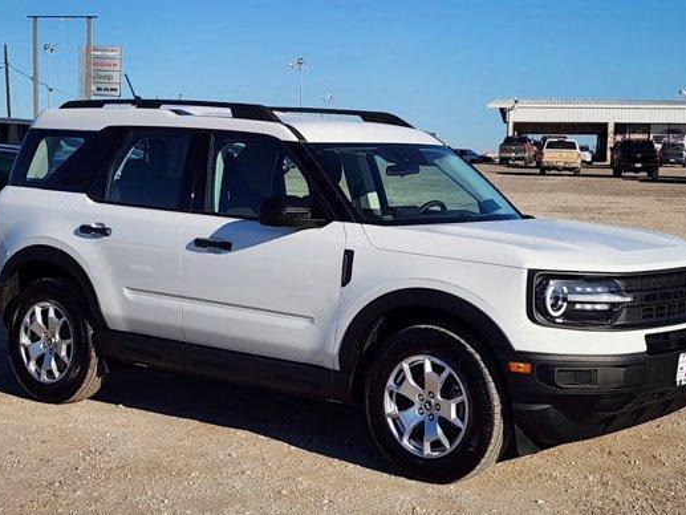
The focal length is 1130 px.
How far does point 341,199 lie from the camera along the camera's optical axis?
600 centimetres

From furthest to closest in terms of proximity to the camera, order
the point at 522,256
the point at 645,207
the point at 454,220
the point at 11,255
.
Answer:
1. the point at 645,207
2. the point at 11,255
3. the point at 454,220
4. the point at 522,256

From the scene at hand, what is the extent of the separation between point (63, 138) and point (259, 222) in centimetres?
195

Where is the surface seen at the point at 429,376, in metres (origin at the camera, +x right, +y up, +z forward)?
(0.42, -0.58, 5.50)

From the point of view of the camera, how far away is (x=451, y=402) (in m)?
5.45

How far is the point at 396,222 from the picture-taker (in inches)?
235

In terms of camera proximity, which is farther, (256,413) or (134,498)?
(256,413)

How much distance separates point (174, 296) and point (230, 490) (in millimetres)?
1450

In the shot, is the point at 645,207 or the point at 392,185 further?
the point at 645,207

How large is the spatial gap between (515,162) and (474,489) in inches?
2378

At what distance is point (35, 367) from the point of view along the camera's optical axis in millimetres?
7198

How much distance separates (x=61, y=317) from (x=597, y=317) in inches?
138

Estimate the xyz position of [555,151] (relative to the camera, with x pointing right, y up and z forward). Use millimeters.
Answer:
(9784, 4862, 51872)

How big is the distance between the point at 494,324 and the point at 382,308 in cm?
63

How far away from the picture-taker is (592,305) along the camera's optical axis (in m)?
5.20

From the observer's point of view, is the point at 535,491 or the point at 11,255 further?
the point at 11,255

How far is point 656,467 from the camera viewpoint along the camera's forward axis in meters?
5.81

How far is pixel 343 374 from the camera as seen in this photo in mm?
5845

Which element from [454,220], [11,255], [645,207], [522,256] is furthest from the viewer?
[645,207]

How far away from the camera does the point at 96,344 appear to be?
6927 mm

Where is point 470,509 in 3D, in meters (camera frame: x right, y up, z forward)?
(0.58, -1.15, 5.14)

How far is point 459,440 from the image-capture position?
5408 millimetres

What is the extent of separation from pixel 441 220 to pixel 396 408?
3.62 ft
